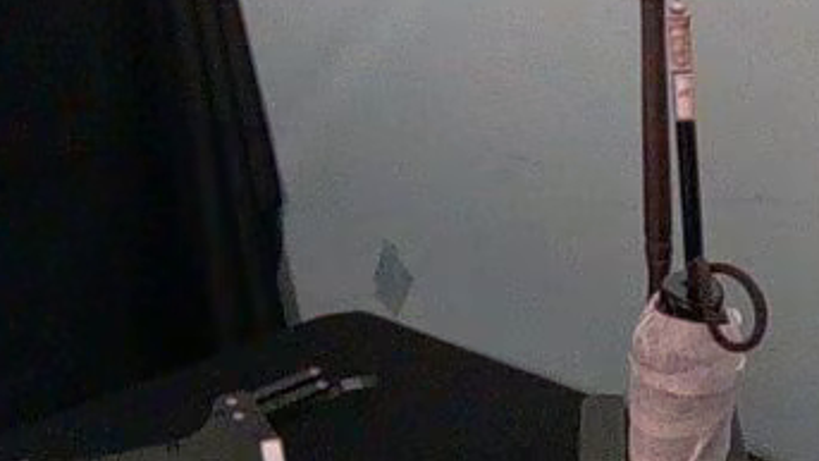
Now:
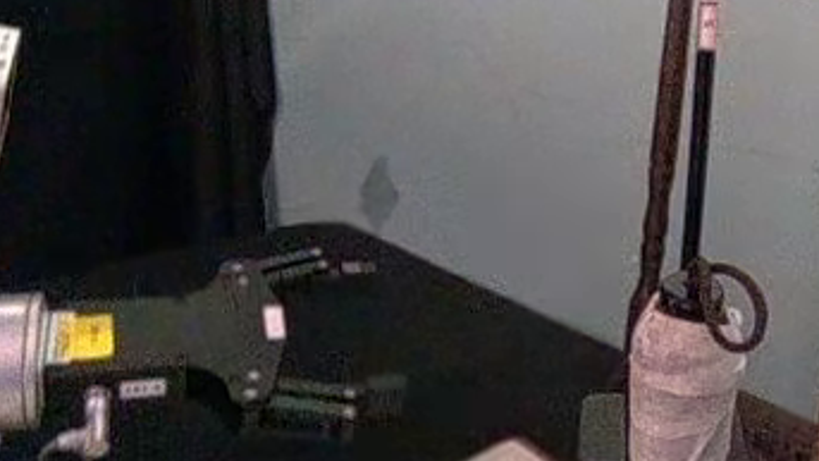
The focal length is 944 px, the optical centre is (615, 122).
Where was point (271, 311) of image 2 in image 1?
[269, 446]
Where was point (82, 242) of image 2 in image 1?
[102, 362]
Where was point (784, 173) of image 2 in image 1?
[793, 220]
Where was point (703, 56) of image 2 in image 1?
[682, 127]
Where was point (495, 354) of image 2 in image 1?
[523, 438]
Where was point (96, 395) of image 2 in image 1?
out of view
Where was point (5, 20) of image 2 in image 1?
[0, 150]
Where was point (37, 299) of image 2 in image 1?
out of view
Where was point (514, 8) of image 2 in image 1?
[501, 78]
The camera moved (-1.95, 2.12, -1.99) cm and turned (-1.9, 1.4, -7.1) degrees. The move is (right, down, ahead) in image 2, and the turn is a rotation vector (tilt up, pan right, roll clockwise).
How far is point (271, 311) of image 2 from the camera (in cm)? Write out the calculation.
Match in image 1: (269, 446)
Lens distortion: small
Without the rotation = (269, 446) rotated by (1.9, -1.4, 7.1) degrees = (211, 368)
Disparity in x = 211 - 271 = -60 px
Pixels from centre = 211 - 615 = -404 px
Depth = (focal length × move right - pixels from centre × move ahead) / disparity = (944 × (-1.95) - (-404) × (-1.99)) / (-60) = (-1840.8 - 803.96) / (-60) = -2644.76 / (-60) = 44.1 cm
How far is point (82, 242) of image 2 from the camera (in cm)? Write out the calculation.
Match in image 1: (102, 362)
Lens distortion: small
Without the rotation = (102, 362) rotated by (1.9, -1.4, 7.1) degrees = (51, 265)
Disparity in x = 51 - 82 = -31 px
Pixels from centre = 51 - 615 = -564 px
Depth = (focal length × move right - pixels from centre × move ahead) / disparity = (944 × (-1.95) - (-564) × (-1.99)) / (-31) = (-1840.8 - 1122.36) / (-31) = -2963.16 / (-31) = 95.6 cm
